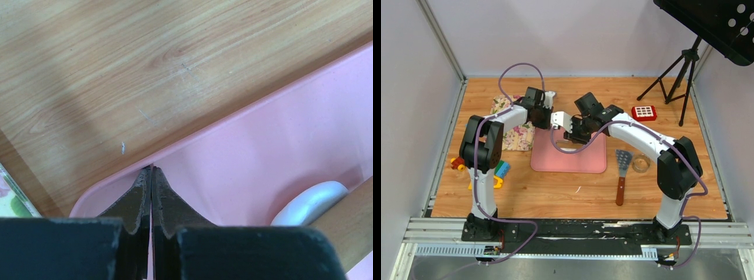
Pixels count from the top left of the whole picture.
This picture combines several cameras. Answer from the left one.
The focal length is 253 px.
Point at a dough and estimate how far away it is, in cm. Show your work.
Pixel: (310, 202)
Endpoints: (299, 194), (317, 217)
Span in the image = sqrt((317 - 299)^2 + (217 - 194)^2) = 29 px
Real span: about 1.8 cm
Distance from the camera = focal length * real span / span in the image = 253 * 1.8 / 29 = 15.7 cm
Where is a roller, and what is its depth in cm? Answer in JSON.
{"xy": [363, 215], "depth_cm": 15.6}
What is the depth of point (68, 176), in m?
0.146
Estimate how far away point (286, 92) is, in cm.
15.5
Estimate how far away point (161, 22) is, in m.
0.133
